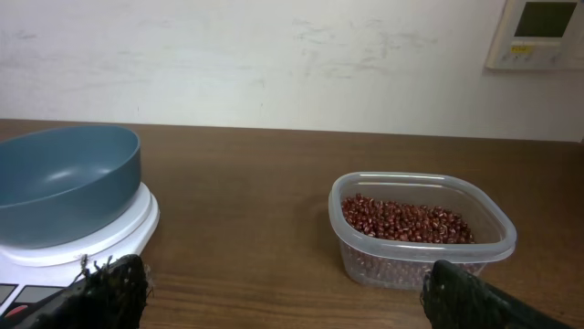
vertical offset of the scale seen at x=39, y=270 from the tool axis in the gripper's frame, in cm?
down: 13.1
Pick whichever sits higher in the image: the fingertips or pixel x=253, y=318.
the fingertips
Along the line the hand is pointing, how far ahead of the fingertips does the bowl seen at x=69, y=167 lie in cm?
25.5
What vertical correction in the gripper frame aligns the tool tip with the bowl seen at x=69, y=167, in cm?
down: 8.4
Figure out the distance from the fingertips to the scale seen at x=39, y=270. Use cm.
29.7
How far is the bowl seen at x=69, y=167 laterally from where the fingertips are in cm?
left: 27.3
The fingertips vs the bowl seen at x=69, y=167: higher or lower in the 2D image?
lower
